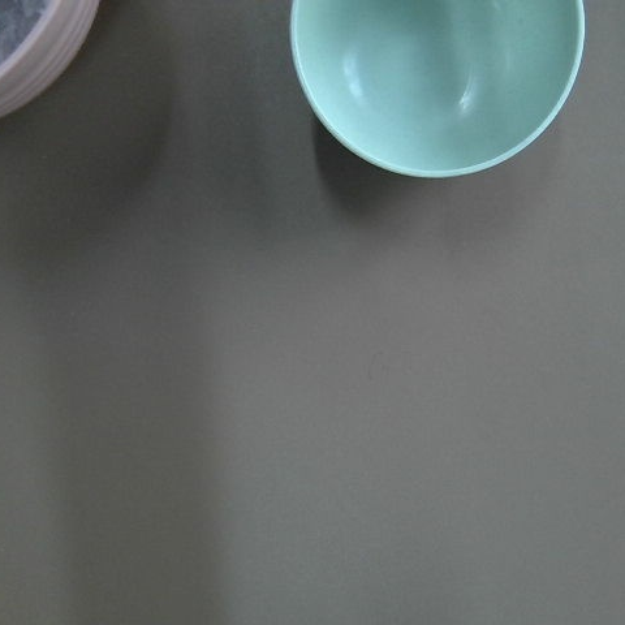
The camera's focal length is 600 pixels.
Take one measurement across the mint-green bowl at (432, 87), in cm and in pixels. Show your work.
Physical size ≈ 12.4 cm
Opposite edges: (304, 88), (570, 88)
Apparent size = 570 - 304 = 266 px
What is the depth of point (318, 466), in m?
0.35
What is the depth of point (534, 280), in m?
0.34
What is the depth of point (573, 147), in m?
0.34
